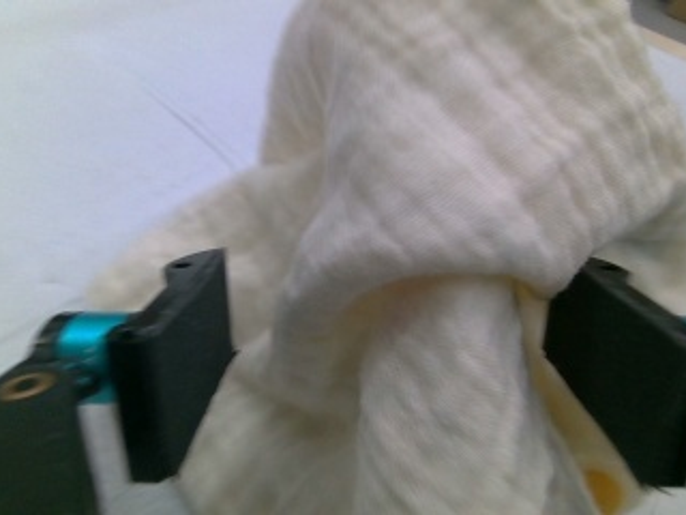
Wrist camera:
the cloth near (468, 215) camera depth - 0.068 metres
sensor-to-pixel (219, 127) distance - 0.201 metres
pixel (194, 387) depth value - 0.080 metres
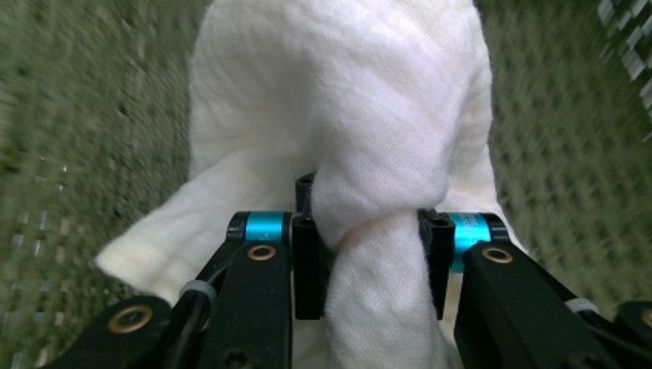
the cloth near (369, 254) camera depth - 0.075 metres
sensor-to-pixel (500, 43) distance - 0.175 metres
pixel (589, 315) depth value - 0.061 metres
